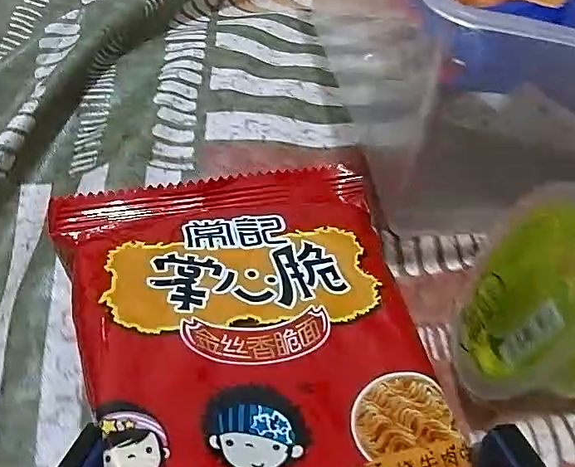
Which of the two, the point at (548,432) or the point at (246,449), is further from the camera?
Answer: The point at (548,432).
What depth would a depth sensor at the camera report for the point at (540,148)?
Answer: ~4.9 inches.
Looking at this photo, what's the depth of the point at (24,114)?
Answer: ~5.9 inches.
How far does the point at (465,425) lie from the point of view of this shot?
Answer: ~4.7 inches.
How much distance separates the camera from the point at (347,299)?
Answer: ~4.7 inches.
